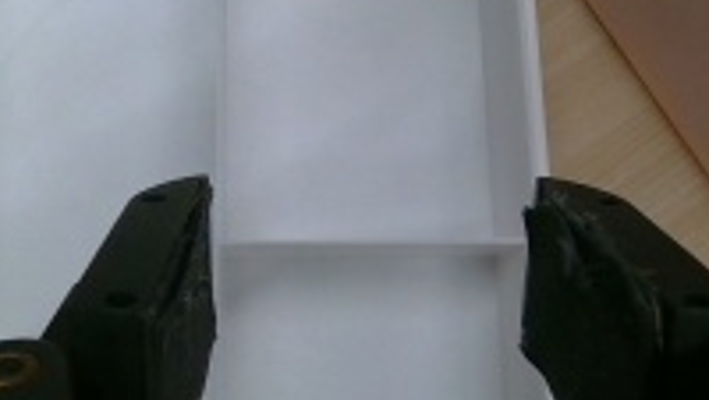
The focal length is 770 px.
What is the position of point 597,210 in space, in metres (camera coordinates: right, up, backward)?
(0.029, -0.001, -0.095)

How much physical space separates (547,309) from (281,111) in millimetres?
126

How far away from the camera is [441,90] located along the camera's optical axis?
217 mm

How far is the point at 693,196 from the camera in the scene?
0.218 meters

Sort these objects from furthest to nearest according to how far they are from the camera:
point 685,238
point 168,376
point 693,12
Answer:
1. point 685,238
2. point 693,12
3. point 168,376

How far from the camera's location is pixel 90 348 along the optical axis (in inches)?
2.90

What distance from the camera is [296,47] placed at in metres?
0.214

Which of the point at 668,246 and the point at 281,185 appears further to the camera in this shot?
the point at 281,185

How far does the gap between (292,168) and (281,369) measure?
53 millimetres

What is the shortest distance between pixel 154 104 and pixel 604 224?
14.6cm

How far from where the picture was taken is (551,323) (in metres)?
0.097

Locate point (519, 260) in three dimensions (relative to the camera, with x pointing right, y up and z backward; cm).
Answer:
(4.3, -1.6, -20.6)

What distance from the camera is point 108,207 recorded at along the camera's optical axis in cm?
20.0

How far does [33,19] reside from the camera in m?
0.207

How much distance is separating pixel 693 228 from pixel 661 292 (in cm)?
15.3

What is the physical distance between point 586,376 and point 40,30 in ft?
0.580

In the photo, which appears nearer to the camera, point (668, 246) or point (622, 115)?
point (668, 246)

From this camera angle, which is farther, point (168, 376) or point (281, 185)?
point (281, 185)

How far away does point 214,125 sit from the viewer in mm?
208

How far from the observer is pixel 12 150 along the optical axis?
0.655 ft

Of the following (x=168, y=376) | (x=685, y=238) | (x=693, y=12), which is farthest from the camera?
(x=685, y=238)

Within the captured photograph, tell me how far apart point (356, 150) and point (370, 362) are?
57 mm

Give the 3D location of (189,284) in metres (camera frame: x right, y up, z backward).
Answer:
(-0.019, -0.010, -0.088)
